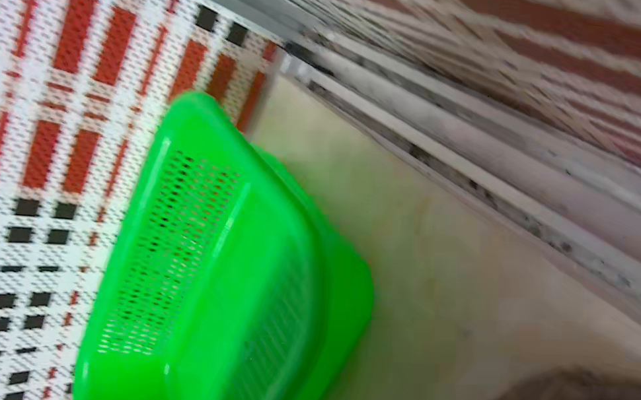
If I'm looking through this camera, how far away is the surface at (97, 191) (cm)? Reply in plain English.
The surface at (97, 191) has a depth from the camera of 48.9 centimetres.
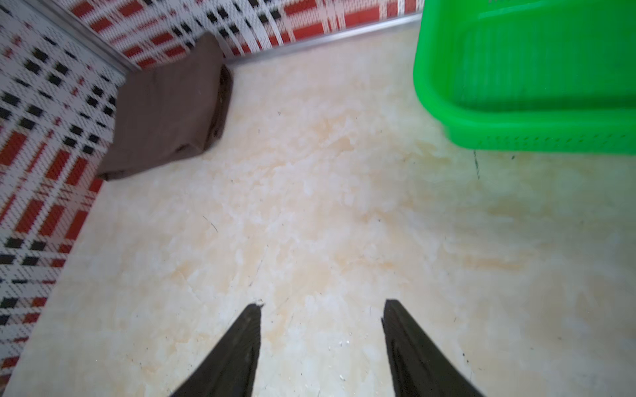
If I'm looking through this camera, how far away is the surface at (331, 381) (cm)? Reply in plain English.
The surface at (331, 381) has a depth from the camera of 23.5 centimetres.
